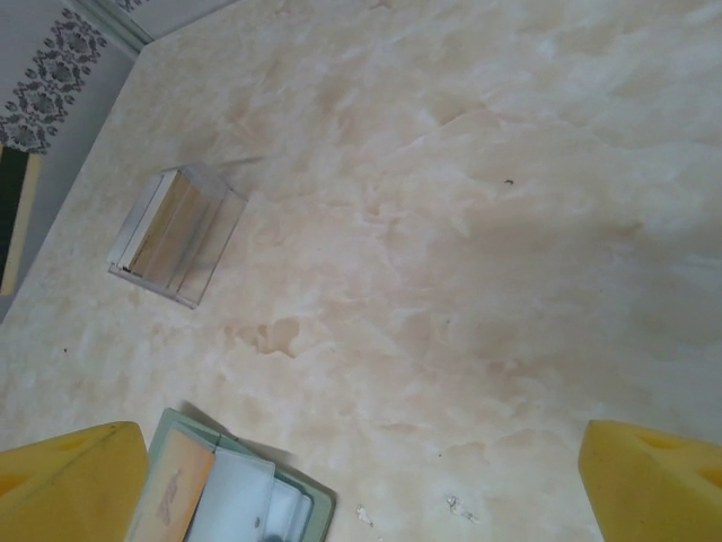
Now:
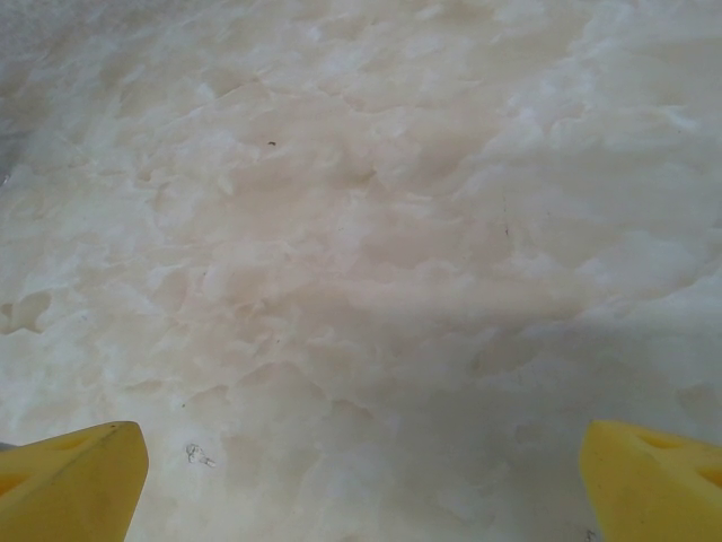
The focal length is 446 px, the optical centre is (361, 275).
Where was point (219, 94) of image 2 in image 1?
[442, 121]
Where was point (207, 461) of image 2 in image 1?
[469, 516]
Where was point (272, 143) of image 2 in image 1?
[509, 182]
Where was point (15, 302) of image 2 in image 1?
[268, 324]
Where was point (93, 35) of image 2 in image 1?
[303, 57]
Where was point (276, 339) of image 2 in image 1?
[535, 404]
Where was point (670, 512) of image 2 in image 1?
on the gripper
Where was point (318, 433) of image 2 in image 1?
[592, 515]
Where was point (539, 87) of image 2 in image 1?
out of view
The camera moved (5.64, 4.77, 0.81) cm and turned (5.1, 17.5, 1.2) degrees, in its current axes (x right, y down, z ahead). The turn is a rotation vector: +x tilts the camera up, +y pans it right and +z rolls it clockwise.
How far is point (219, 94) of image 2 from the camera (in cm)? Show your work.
Match in image 1: (442, 121)
Lens distortion: small
Corrected for the turn = (442, 121) rotated by (-5.1, -17.5, -1.2) degrees = (301, 165)
Parallax in x = 301 - 219 = 82 px
Pixels from centre = 301 - 361 = -60 px
Depth = (focal length · move right - pixels from centre · move ahead) / parallax = (446 · 5.64 - (-60) · 0.81) / 82 = (2515.44 - (-48.6)) / 82 = 2564.04 / 82 = 31.3 cm
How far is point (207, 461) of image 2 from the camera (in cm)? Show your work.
Match in image 1: (469, 516)
Lens distortion: small
Corrected for the turn = (469, 516) rotated by (-5.1, -17.5, -1.2) degrees = (338, 561)
Parallax in x = 338 - 207 = 131 px
Pixels from centre = 338 - 361 = -23 px
Depth = (focal length · move right - pixels from centre · move ahead) / parallax = (446 · 5.64 - (-23) · 0.81) / 131 = (2515.44 - (-18.63)) / 131 = 2534.07 / 131 = 19.3 cm
